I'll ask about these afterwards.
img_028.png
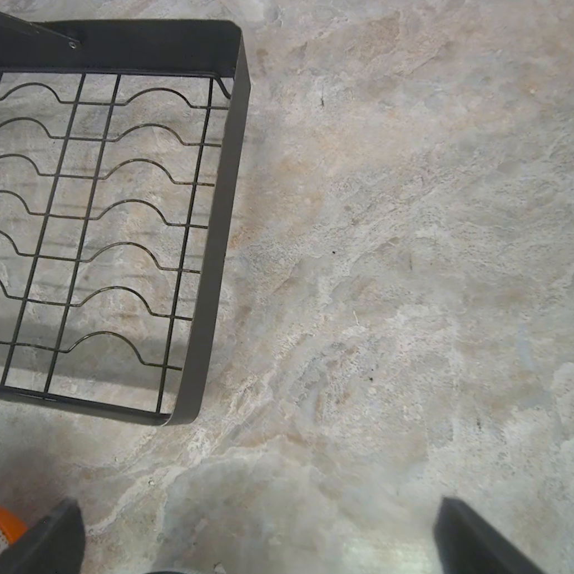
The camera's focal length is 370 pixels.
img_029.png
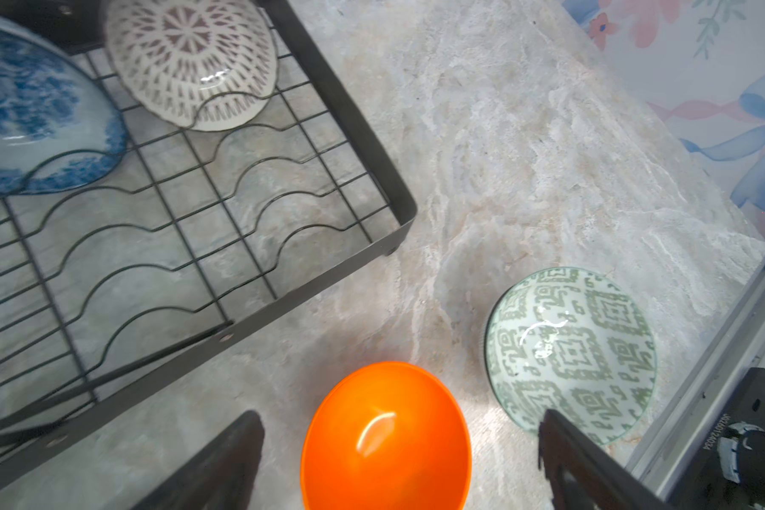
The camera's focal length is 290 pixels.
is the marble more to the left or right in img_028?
Right.
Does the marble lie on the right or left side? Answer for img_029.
Right.
